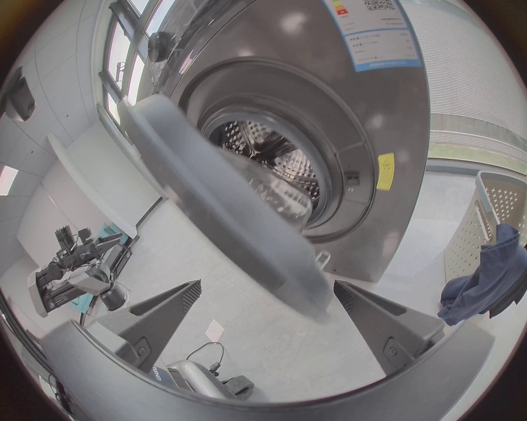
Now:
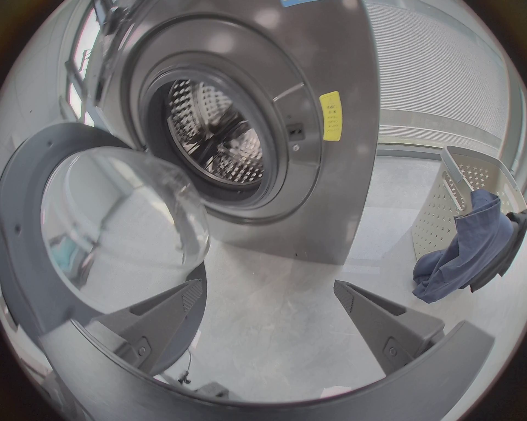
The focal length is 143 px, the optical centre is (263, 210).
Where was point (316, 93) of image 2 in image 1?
[375, 151]
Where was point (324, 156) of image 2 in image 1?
[374, 198]
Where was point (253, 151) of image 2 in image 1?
[300, 168]
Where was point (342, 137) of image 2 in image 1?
[391, 187]
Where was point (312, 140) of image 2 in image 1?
[365, 185]
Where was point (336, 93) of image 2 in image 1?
[392, 155]
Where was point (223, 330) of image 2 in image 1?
[257, 333]
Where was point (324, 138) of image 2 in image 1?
[377, 187]
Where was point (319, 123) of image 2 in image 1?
[373, 173]
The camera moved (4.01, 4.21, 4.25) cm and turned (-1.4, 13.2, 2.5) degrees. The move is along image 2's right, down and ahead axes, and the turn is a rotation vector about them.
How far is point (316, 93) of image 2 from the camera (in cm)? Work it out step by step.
In image 1: (375, 151)
Lens distortion: too large to triangulate
Depth by eye ≈ 11.6 cm
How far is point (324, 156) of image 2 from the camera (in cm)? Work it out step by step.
In image 1: (374, 198)
Lens distortion: too large to triangulate
Depth by eye ≈ 17.1 cm
